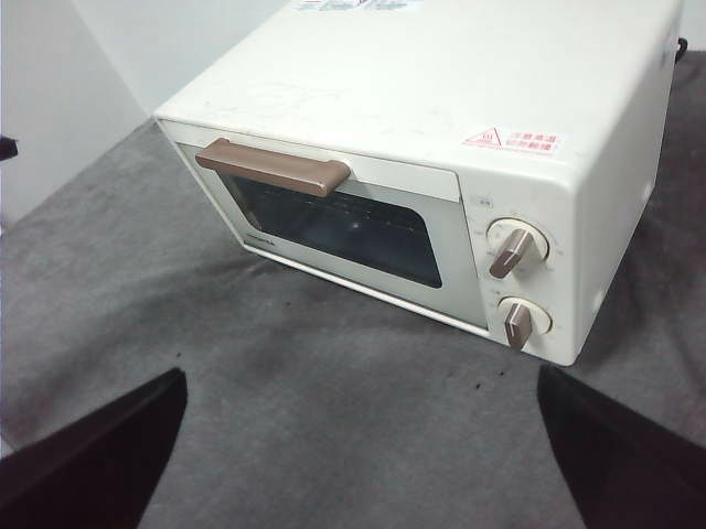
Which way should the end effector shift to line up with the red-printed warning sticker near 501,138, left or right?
right
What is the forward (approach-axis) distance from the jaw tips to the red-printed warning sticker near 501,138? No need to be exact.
0.17m
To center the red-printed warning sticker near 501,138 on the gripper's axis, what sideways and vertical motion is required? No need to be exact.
right 0.08m, up 0.04m
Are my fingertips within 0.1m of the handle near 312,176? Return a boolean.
false
